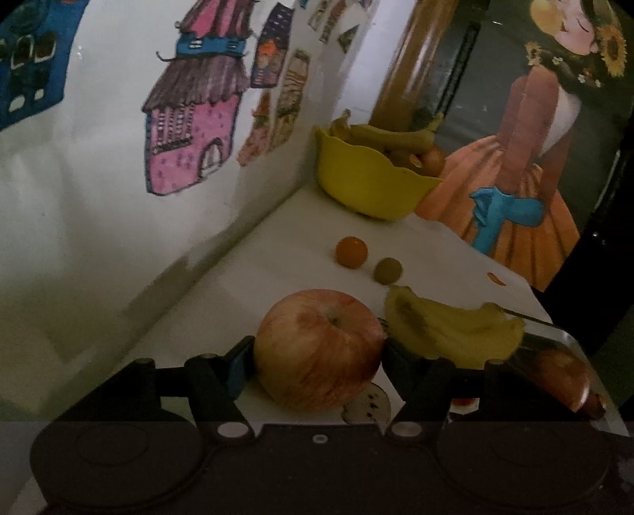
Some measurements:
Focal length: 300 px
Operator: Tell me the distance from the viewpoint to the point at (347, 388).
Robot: 121 millimeters.
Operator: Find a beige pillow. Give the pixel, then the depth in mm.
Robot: I don't see any beige pillow in this image.
